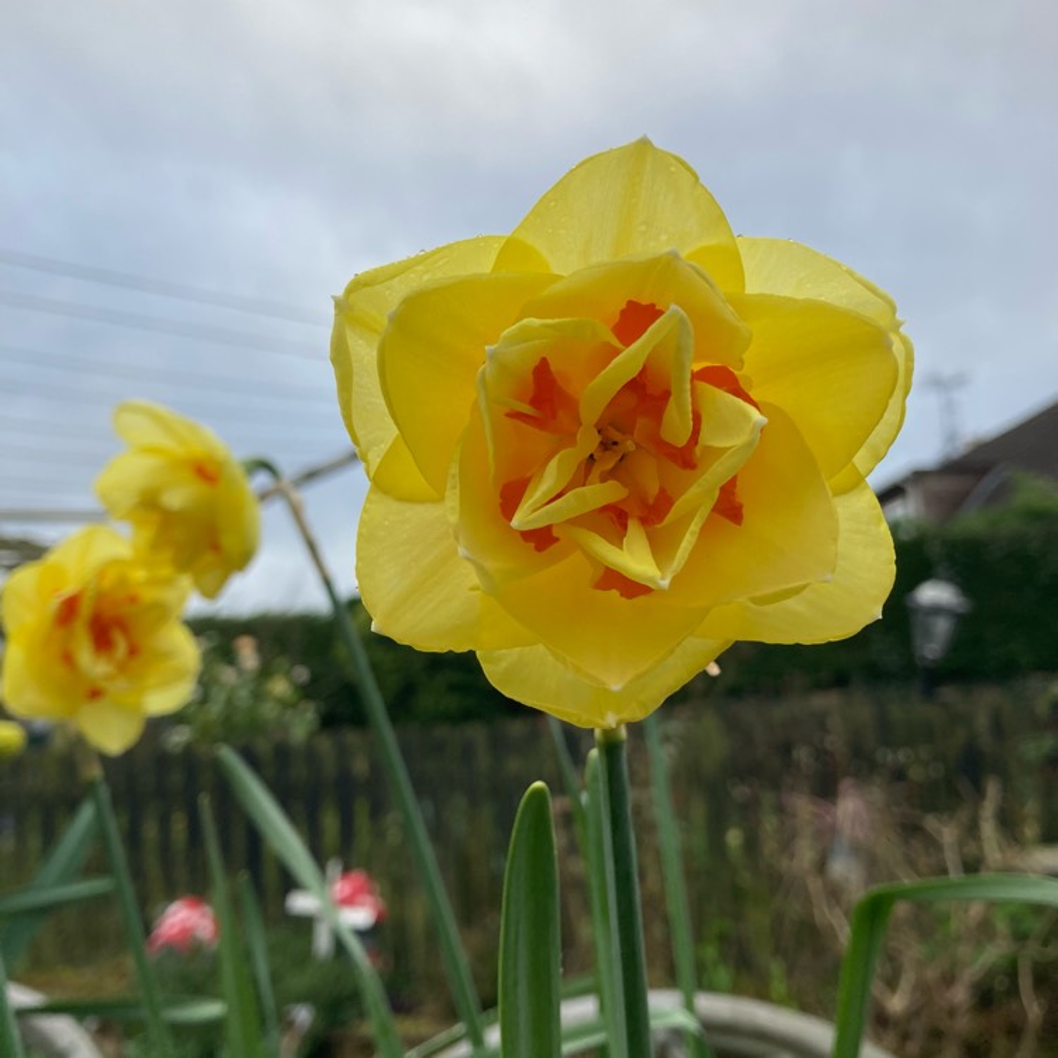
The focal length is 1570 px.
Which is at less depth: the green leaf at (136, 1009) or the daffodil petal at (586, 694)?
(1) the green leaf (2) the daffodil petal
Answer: 2
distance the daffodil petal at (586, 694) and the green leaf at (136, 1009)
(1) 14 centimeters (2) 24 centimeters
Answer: 2
